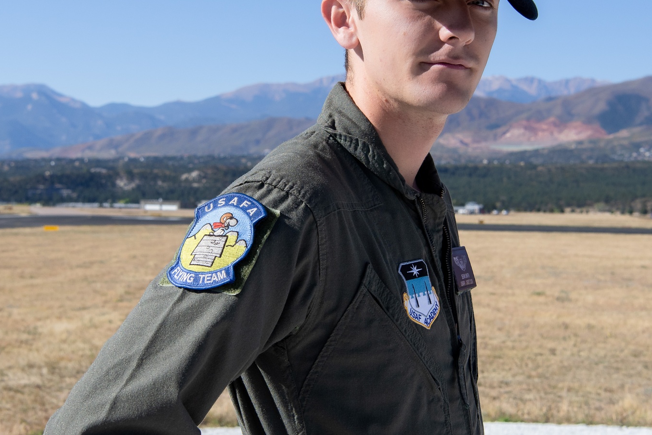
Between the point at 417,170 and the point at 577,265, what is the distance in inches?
1078

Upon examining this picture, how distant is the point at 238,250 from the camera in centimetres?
126

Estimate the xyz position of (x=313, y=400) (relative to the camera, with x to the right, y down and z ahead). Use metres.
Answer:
(-0.02, 0.36, 1.39)

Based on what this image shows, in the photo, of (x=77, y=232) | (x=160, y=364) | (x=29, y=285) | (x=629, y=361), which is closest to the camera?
(x=160, y=364)

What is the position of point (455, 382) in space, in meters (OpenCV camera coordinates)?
(0.31, 0.39, 1.66)

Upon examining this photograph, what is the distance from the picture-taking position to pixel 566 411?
754 centimetres

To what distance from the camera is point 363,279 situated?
4.70ft

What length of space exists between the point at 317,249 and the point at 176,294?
0.27 m

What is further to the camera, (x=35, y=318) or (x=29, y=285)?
(x=29, y=285)

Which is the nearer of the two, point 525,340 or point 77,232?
point 525,340

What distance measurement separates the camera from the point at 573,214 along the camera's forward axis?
2717 inches

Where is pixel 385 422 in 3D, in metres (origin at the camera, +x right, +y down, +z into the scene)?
(0.12, 0.42, 1.45)

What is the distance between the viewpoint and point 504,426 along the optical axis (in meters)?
6.60

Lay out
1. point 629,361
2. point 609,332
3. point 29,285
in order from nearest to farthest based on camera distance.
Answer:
point 629,361 → point 609,332 → point 29,285

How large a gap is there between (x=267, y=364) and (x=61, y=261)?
101ft

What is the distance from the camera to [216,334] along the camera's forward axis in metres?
1.22

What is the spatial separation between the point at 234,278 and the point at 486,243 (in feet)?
124

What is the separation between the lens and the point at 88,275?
82.7 feet

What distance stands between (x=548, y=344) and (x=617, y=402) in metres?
4.21

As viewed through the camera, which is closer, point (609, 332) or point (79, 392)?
point (79, 392)

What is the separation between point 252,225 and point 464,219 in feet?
208

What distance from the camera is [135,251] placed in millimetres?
34019

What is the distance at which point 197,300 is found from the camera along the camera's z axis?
1239mm
